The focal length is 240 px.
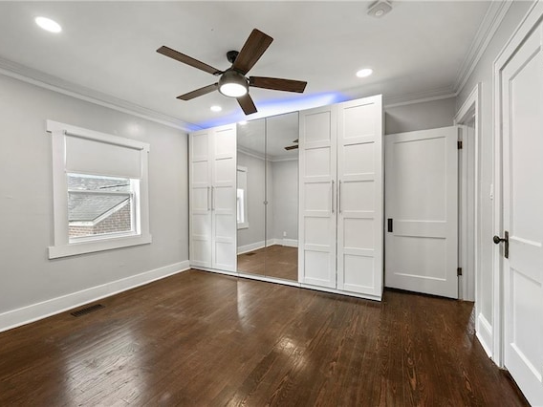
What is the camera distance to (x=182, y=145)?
454cm

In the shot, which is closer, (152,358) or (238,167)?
(152,358)

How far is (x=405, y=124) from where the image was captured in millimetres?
3561

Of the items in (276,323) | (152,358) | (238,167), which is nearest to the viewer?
(152,358)

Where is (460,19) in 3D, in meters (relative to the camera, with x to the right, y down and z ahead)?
(1.54, -1.50, 2.03)

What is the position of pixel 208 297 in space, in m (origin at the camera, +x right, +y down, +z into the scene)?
(-0.85, 1.27, 3.26)

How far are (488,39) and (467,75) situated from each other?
696mm

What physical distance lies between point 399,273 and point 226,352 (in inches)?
103

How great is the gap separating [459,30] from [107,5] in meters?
2.88

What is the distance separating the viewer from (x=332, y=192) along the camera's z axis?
11.1 ft

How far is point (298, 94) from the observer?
3.41 m

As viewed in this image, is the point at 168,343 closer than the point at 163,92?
Yes

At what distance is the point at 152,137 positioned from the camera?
13.1 feet

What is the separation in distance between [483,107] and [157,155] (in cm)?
430

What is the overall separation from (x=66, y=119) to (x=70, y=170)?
2.06 feet

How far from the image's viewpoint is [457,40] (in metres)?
2.30

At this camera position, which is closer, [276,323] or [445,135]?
[276,323]

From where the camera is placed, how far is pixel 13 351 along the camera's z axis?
2.08 meters

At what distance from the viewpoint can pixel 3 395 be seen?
5.25 ft

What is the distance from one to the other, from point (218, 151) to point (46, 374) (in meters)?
3.44

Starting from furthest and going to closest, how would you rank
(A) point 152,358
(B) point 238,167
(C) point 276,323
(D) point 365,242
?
(B) point 238,167, (D) point 365,242, (C) point 276,323, (A) point 152,358

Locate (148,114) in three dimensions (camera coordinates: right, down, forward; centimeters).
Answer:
(-201, -145, 388)

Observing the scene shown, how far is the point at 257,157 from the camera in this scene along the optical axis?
4.04 meters
